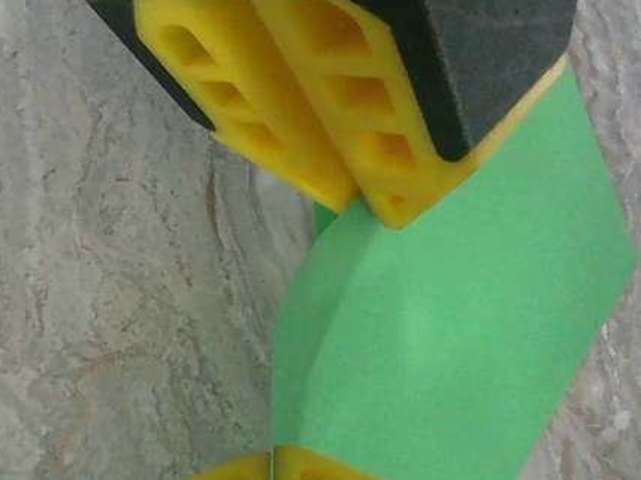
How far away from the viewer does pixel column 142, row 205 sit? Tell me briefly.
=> Roughly 15.0 cm from the viewpoint.
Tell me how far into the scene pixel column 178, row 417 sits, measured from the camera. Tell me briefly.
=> Close to 13.2 cm.
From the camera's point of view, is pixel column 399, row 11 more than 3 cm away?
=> Yes
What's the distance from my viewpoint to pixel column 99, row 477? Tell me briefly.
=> About 11.9 cm from the camera.
